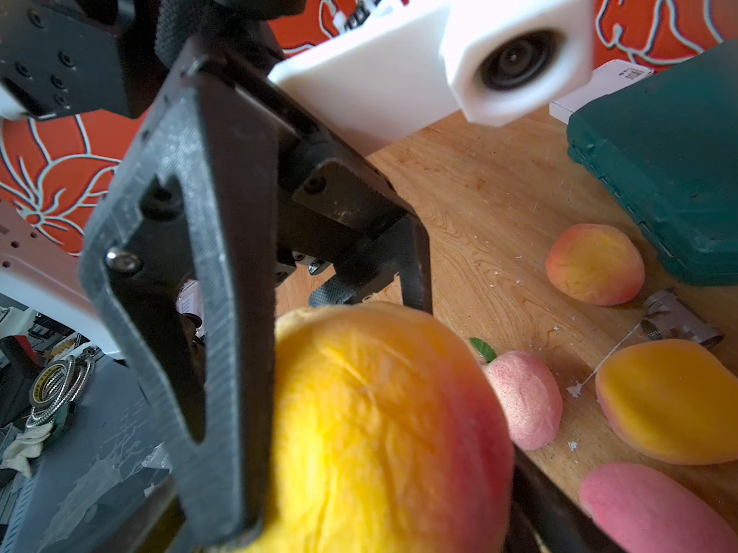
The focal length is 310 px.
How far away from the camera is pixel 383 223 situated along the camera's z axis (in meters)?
0.125

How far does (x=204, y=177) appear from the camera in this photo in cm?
6.1

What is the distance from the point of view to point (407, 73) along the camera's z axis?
9.7cm

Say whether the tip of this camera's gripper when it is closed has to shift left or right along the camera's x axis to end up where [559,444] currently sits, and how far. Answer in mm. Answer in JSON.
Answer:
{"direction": "right", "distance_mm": 158}

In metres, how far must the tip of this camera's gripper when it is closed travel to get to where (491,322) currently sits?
0.284

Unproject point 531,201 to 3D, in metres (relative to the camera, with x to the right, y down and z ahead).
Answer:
(0.206, -0.090, 0.403)

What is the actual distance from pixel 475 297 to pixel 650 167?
7.60 inches

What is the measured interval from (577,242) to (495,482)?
28.8 cm

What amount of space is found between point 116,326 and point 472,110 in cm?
11.2

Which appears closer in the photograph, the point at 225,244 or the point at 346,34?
the point at 225,244

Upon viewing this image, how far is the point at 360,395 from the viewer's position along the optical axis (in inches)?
2.58

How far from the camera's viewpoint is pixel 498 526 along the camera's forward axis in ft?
0.218

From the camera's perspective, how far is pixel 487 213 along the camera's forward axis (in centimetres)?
41.9

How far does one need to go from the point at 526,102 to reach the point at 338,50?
57 mm

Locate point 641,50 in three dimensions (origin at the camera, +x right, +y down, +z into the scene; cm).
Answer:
(38.0, -29.6, 44.5)

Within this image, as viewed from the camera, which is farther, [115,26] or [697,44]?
[697,44]

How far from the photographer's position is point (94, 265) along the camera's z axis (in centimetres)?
7.7

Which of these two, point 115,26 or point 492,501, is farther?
point 115,26

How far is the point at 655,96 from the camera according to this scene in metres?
0.343

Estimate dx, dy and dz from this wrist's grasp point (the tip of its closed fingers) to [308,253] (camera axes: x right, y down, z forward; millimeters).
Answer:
(-22, -58, 32)

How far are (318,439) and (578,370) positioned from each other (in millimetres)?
310

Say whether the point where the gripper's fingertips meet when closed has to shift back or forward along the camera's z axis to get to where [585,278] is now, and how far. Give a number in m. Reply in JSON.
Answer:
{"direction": "forward", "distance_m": 0.191}

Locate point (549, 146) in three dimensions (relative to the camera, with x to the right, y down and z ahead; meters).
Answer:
(0.247, -0.167, 0.434)

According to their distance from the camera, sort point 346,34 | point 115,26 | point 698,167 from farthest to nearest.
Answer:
1. point 698,167
2. point 115,26
3. point 346,34

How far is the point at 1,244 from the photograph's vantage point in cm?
25.4

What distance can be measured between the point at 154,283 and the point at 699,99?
0.478m

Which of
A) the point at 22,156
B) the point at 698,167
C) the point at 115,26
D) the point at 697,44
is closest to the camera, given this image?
the point at 115,26
